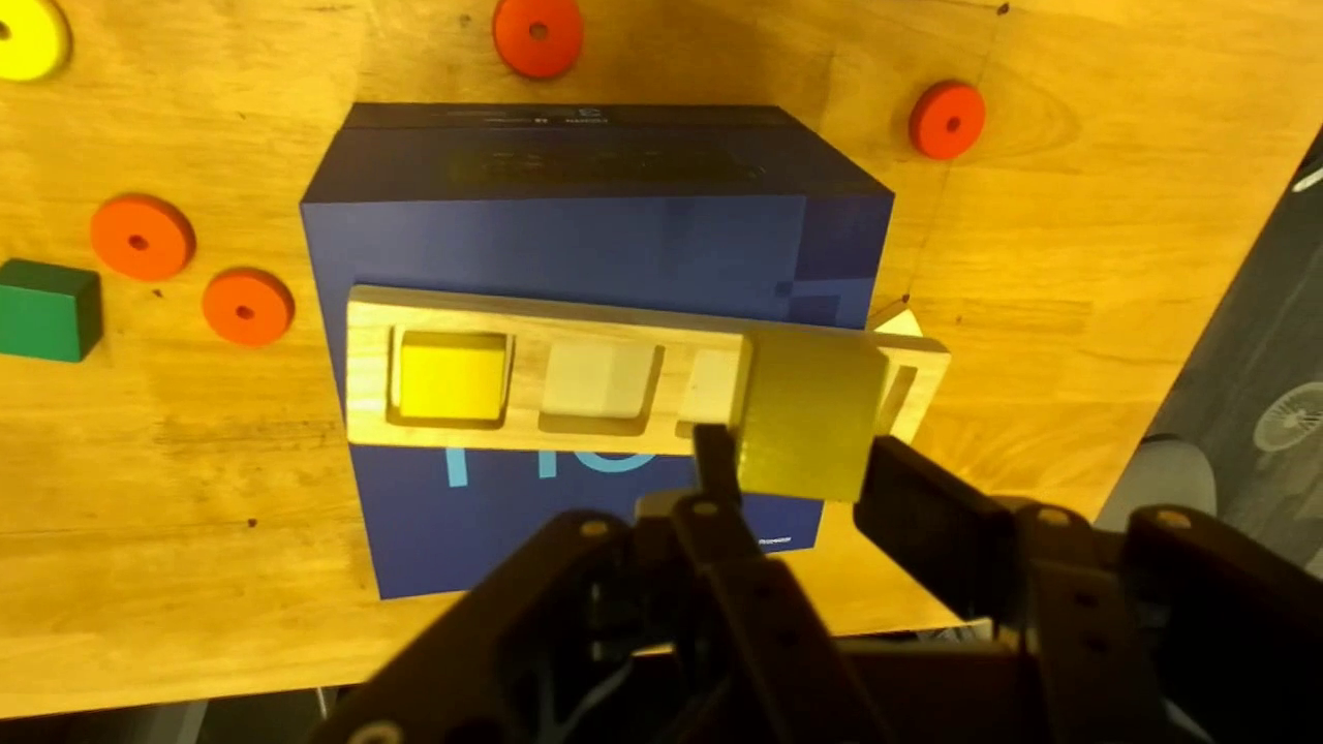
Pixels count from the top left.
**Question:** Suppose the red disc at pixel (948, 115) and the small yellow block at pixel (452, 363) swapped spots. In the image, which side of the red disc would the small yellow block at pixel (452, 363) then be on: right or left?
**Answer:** right

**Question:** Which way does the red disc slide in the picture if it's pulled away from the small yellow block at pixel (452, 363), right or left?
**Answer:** right

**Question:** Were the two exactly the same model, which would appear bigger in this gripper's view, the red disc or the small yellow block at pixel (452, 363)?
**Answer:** the small yellow block

